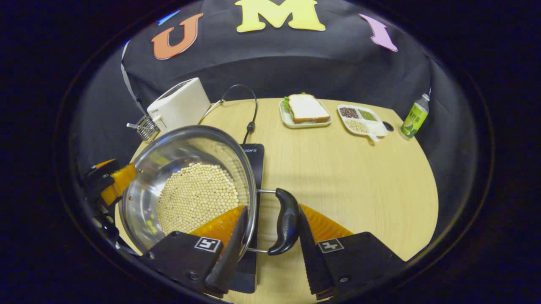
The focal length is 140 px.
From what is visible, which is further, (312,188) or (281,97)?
(281,97)

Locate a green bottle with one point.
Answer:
(413, 118)

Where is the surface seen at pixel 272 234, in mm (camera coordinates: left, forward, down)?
(-1, 203, 159)

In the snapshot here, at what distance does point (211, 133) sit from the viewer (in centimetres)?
19.0

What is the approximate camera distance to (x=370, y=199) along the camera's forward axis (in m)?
0.22

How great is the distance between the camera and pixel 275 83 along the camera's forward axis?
0.53 metres

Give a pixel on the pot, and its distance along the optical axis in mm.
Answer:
(185, 143), 216 mm

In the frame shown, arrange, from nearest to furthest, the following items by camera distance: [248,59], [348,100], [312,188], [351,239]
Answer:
1. [351,239]
2. [312,188]
3. [248,59]
4. [348,100]

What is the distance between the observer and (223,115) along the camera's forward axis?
1.484 ft

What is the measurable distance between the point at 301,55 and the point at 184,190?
0.64 m

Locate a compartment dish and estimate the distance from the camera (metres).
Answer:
(361, 118), 0.361 metres

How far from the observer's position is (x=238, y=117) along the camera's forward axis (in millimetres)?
429

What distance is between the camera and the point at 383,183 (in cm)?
23.5

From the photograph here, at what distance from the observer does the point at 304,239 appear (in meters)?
0.08

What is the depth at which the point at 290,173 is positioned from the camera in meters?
0.29

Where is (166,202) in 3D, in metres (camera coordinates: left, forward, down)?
(0.204, 0.189, 0.102)

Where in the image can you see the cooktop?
(254,162)

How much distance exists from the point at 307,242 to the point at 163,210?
0.26 meters

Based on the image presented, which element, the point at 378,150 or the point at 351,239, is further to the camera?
the point at 378,150

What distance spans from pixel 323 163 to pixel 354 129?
16.6cm

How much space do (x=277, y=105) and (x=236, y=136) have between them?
0.21 metres

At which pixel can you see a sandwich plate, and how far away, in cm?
(305, 109), 36.5 cm
